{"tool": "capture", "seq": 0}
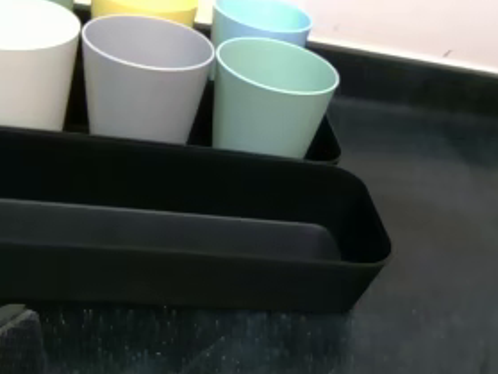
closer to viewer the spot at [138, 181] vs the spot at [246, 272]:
The spot at [246, 272].
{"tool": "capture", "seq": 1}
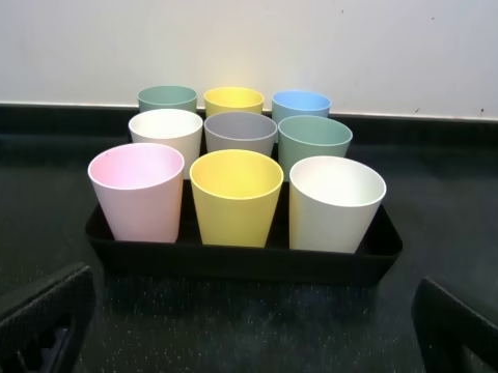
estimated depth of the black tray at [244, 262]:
10.9 in.
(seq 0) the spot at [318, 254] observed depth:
13.7 in.
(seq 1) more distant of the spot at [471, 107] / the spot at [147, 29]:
The spot at [471, 107].
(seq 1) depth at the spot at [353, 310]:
10.7 in.
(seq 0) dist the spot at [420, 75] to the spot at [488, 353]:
11.4 in.
